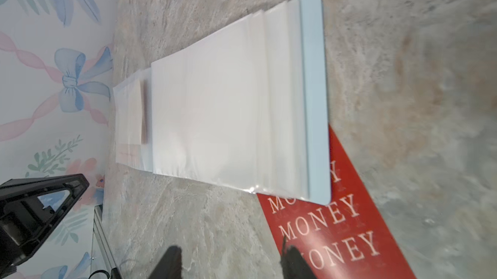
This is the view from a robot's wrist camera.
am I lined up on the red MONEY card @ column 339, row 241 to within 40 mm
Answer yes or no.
no
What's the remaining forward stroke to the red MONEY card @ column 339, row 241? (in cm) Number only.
5.5
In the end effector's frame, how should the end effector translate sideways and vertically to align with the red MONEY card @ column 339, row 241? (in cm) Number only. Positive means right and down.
6.9, 5.9
